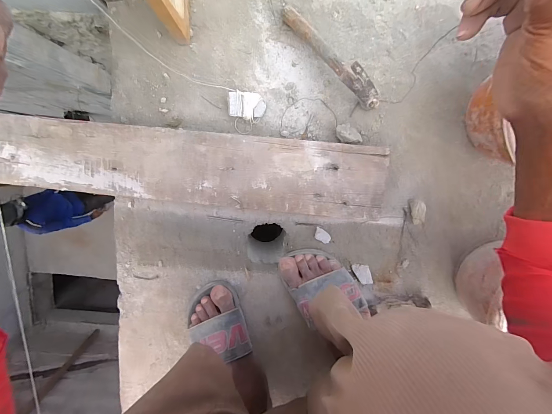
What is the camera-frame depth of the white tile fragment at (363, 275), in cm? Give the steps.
Edge pixels: (351, 265), (372, 283)
True span across the line of sight ≈ 5.2 cm
Span in the image = √((372 - 351)² + (283 - 265)²) = 28 px
Focal length ≈ 280 px
Distance = focal length · true span / span in the image = 280 · 5.2 / 28 = 52.0 cm
